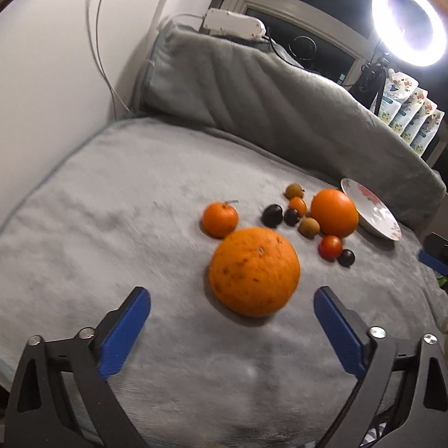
[request] If the image were flipped vertically, which would be further left, the small mandarin @ 219,219 or the red tomato @ 330,246?
[reply] The small mandarin
[request] If the camera turned toward the white flowered plate @ 378,214 and badly overshot, from which edge of the view would the white flowered plate @ 378,214 leave, left or right?
[reply] Left
[request] After the wrist spins the camera 360 degrees about its viewing axis, where does the red tomato @ 330,246 appear, left or right?
[reply] Right
